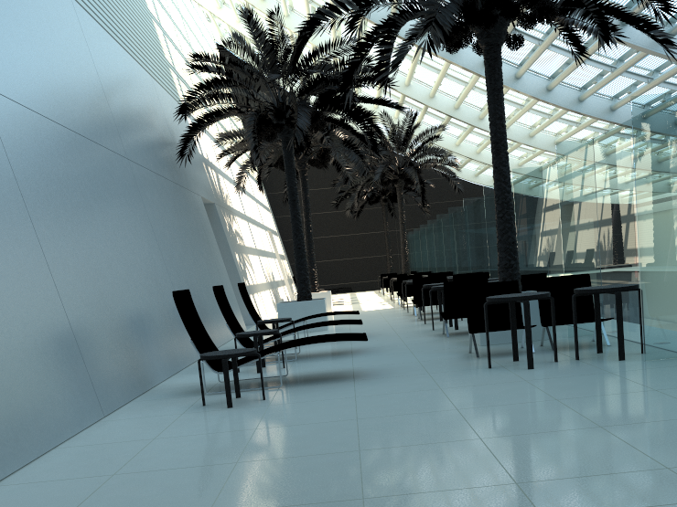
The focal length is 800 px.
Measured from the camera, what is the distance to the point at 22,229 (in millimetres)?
7467

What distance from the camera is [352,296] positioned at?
35786mm

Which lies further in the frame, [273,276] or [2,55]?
[273,276]

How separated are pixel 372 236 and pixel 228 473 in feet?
121

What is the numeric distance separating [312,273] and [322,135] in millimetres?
3892

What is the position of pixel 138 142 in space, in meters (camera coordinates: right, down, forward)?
(-3.37, -1.83, 14.07)

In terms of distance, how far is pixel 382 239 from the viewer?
4177 cm

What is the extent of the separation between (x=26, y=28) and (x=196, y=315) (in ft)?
12.8

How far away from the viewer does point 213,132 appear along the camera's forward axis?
26.8 m

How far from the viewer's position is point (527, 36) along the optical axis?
794 inches

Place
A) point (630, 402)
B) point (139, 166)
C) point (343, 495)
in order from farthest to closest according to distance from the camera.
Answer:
point (139, 166)
point (630, 402)
point (343, 495)

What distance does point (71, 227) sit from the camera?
8.88 meters

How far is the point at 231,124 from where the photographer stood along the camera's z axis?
34.4m

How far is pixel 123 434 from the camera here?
22.0ft

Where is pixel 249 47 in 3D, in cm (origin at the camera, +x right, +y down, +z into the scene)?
(-167, -383, 1590)

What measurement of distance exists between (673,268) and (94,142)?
24.7 ft

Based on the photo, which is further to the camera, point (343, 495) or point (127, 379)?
point (127, 379)

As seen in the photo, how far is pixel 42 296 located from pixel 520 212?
8.64 metres

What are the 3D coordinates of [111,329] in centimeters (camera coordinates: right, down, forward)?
(-251, 85, 893)

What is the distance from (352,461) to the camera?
4.93m

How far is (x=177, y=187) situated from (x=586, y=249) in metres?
8.62

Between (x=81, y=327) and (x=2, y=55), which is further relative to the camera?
(x=2, y=55)

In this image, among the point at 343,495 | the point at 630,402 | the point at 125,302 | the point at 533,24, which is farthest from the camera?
the point at 533,24
